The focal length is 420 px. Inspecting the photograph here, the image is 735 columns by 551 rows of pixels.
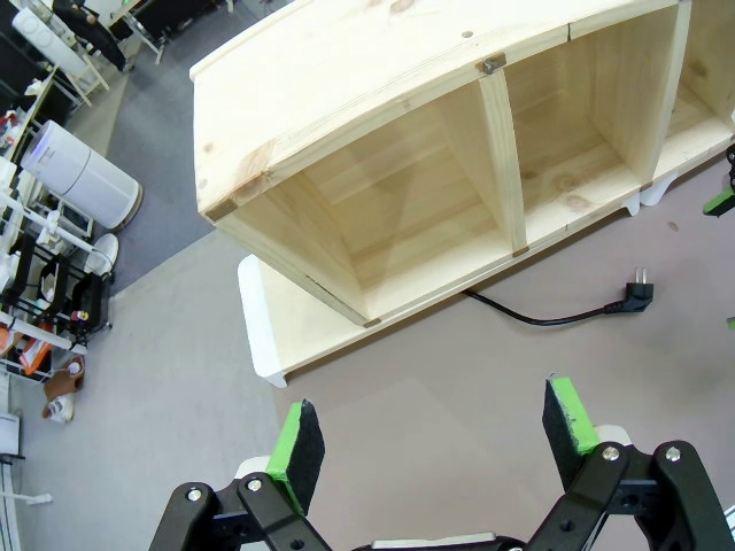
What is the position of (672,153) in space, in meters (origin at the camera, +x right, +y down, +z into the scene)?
(0.381, -0.161, 0.403)

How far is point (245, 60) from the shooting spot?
0.30m

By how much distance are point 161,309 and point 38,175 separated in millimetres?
1006

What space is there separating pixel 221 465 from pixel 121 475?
67.1 centimetres

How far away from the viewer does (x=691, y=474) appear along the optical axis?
67 millimetres

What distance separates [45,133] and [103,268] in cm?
84.2

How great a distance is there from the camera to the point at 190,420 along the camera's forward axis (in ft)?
4.98

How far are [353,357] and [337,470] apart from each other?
0.499 feet

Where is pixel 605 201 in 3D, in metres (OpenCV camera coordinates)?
(0.275, -0.093, 0.420)

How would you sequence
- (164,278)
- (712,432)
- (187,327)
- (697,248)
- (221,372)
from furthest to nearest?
1. (164,278)
2. (187,327)
3. (221,372)
4. (697,248)
5. (712,432)

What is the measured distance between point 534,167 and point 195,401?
5.043 ft

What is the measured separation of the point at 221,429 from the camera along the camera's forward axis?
1.45 m

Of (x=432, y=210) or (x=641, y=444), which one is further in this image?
(x=432, y=210)

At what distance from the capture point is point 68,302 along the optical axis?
2010mm

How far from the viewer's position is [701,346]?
37.7cm

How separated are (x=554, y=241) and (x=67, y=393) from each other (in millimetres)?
2491

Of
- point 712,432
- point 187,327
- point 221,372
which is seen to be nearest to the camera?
point 712,432

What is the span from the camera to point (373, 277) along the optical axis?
500 millimetres

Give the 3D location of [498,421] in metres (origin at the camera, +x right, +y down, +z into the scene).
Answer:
(0.153, 0.163, 0.450)

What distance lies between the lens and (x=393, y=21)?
250 mm

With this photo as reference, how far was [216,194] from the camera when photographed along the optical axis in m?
0.25

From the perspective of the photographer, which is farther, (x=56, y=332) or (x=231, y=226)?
(x=56, y=332)

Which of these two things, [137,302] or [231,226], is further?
[137,302]
